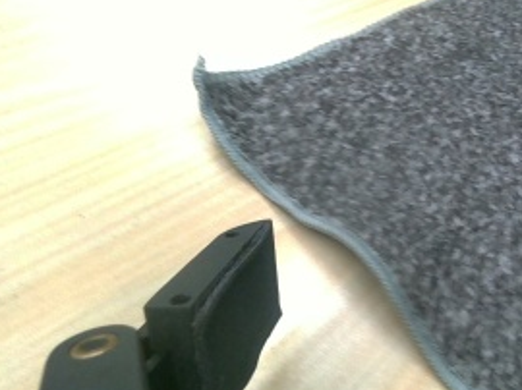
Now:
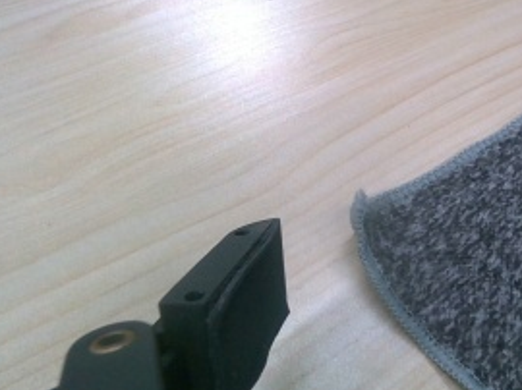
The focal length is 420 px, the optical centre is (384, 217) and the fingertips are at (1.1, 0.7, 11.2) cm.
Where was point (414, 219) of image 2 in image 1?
[264, 93]
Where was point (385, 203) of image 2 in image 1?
[233, 77]
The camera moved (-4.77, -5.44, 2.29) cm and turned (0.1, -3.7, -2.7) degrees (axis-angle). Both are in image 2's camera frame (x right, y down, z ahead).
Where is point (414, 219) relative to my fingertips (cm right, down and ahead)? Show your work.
In image 1: (264, 93)
Lens distortion: small
Without the rotation = (264, 93) rotated by (-0.1, 3.7, 2.7) degrees = (299, 91)
Shift in y = 91 - 219 = -128 px
Pixels from centre = 91 - 217 = -126 px
Depth = (focal length * move down - pixels from centre * move ahead) / shift = (420 * (-5.44) - (-126) * 2.29) / (-128) = (-2284.8 - (-288.54)) / (-128) = -1996.26 / (-128) = 15.6 cm
Right of the camera = (x - centre x) * depth / focal length = (414 - 384) * 15.6 / 420 = 1.1 cm
Down from the camera = (y - centre y) * depth / focal length = (219 - 217) * 15.6 / 420 = 0.1 cm
From the fingertips = (right, down, depth) - fingertips = (1.1, 0.1, 15.6) - (1.1, 0.7, 11.2) = (0.0, -0.6, 4.4) cm
Would closing now pinch that exact spot? no
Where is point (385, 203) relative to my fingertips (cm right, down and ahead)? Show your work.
In image 1: (233, 77)
Lens distortion: small
Without the rotation = (233, 77) rotated by (-0.1, 3.7, 2.7) degrees = (270, 74)
Shift in y = 74 - 203 = -129 px
Pixels from centre = 74 - 217 = -143 px
Depth = (focal length * move down - pixels from centre * move ahead) / shift = (420 * (-5.44) - (-143) * 2.29) / (-129) = (-2284.8 - (-327.47)) / (-129) = -1957.33 / (-129) = 15.2 cm
Right of the camera = (x - centre x) * depth / focal length = (385 - 384) * 15.2 / 420 = 0.0 cm
Down from the camera = (y - centre y) * depth / focal length = (203 - 217) * 15.2 / 420 = -0.5 cm
From the fingertips = (right, down, depth) - fingertips = (0.0, -0.5, 15.2) - (1.1, 0.7, 11.2) = (-1.1, -1.2, 4.0) cm
Would closing now pinch that exact spot? no
